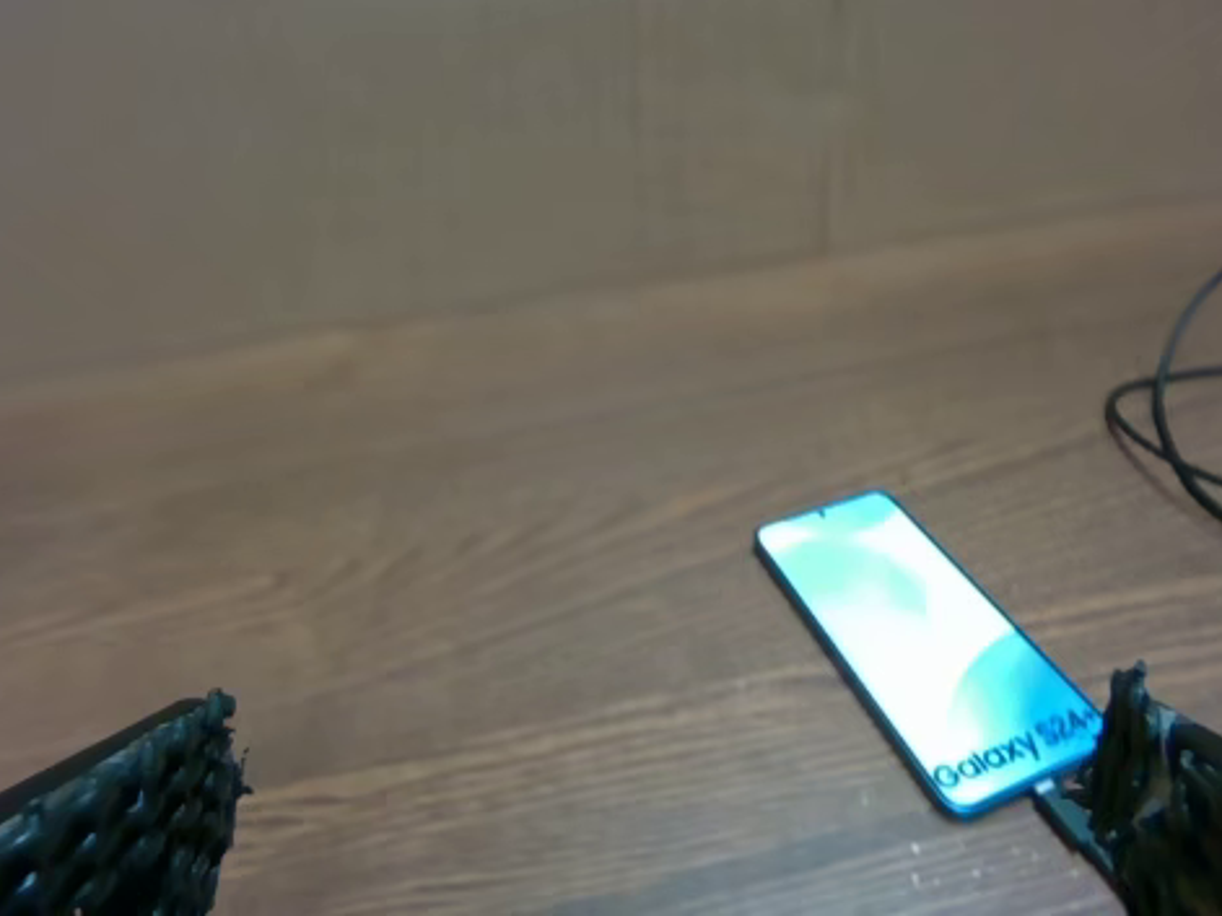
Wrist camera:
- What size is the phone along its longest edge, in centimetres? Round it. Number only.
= 15
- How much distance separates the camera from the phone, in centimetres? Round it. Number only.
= 31
